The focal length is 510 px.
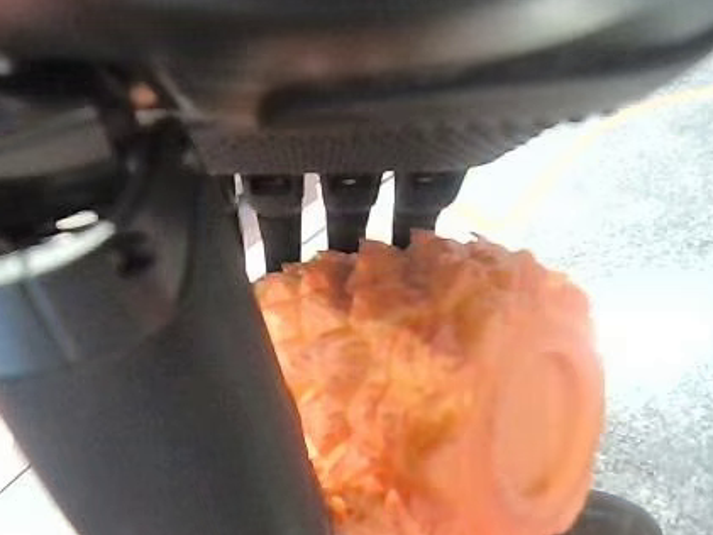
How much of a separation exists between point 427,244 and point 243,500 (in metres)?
0.06

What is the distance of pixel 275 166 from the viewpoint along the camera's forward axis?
0.07 m

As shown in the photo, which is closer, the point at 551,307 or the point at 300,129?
the point at 300,129

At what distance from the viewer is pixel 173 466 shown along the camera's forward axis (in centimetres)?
5.7

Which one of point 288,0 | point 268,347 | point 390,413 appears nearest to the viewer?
point 288,0

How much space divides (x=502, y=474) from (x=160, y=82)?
88mm

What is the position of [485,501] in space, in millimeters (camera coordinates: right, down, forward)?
(24, 44, 95)

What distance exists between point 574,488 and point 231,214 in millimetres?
89

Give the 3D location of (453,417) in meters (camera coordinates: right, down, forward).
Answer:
(0.017, 0.027, 0.092)

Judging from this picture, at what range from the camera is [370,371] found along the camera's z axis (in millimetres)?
96

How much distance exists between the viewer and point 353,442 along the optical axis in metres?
0.09

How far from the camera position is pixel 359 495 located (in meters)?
0.09

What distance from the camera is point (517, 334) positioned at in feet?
0.32

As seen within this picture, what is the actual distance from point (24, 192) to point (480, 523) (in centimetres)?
9.2

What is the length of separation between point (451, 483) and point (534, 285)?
4.1cm

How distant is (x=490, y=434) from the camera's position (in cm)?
9.5

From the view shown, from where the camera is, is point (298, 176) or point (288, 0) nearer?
point (288, 0)

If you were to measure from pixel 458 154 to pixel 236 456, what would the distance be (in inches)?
1.92

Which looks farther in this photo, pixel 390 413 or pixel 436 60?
pixel 390 413

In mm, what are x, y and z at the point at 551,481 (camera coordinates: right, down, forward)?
(38, 43, 102)

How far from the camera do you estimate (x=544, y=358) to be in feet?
0.33

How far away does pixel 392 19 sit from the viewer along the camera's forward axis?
4.6 centimetres

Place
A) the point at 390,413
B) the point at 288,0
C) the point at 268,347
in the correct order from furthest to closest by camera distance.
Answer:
the point at 390,413 > the point at 268,347 > the point at 288,0
